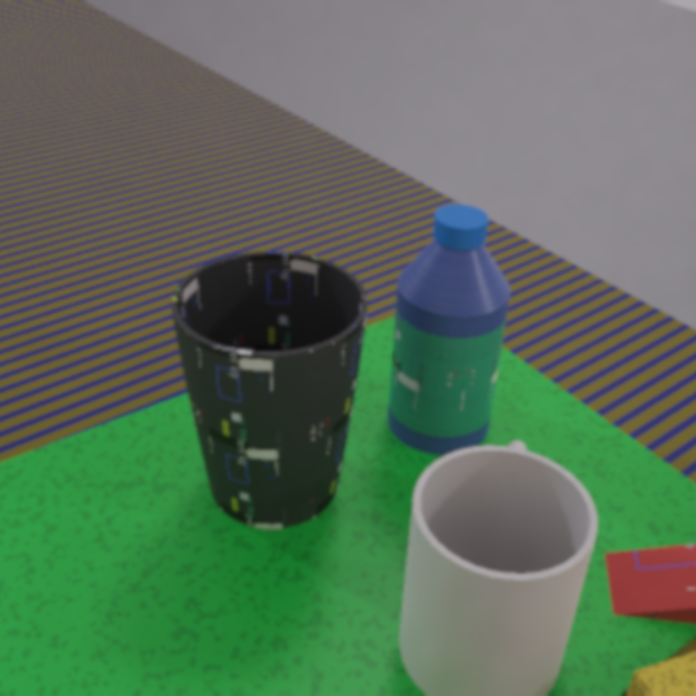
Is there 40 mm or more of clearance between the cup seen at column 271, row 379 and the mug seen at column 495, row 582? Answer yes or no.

Yes

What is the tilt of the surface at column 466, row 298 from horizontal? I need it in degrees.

55 degrees

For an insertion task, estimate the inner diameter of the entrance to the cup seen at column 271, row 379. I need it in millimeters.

93 mm

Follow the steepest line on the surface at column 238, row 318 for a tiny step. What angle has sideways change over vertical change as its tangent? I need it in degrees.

5 degrees

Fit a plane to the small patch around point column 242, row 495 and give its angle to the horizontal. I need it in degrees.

83 degrees

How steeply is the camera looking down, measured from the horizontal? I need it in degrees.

35 degrees

